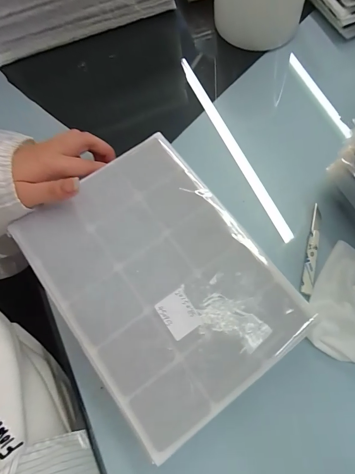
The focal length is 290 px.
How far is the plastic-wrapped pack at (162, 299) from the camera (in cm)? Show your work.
Edges: (91, 175), (234, 400)
Real size: about 26.4 cm
Apparent size = sqrt((234 - 91)^2 + (400 - 175)^2) = 267 px
Depth = focal length * real size / apparent size = 290 * 26.4 / 267 = 28.7 cm
